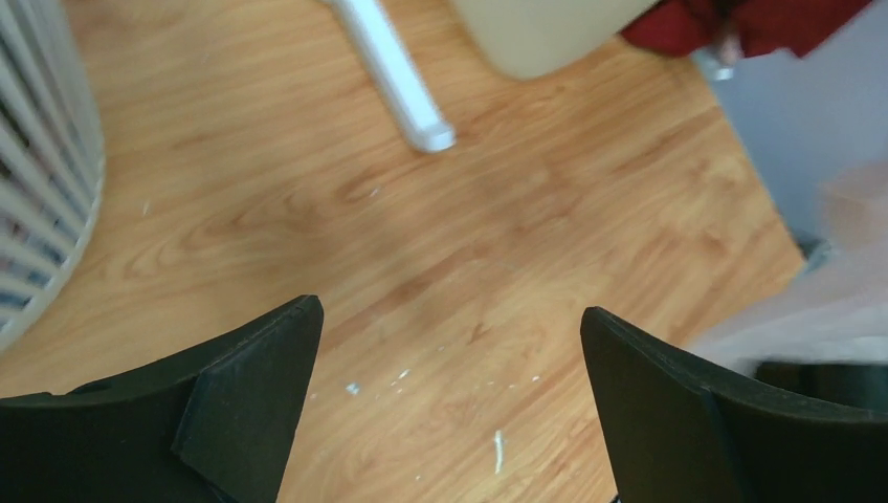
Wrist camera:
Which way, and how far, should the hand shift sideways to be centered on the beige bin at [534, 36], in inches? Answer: right 2.7 in
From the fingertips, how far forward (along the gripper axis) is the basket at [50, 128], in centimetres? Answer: 7.2 cm
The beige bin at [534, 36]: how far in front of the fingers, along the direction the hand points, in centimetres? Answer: 33.4 cm
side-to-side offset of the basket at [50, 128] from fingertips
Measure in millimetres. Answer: left 164 mm
